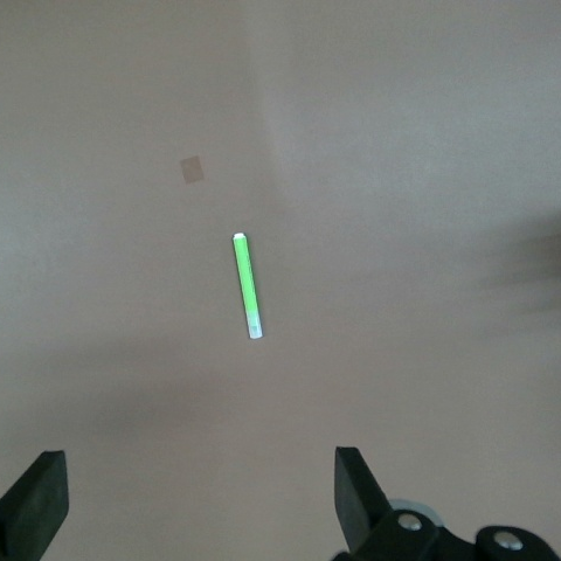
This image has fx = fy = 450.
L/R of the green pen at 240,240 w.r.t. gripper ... right
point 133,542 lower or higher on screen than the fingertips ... lower
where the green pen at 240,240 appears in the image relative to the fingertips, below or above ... above
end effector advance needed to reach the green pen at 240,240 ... 40 cm
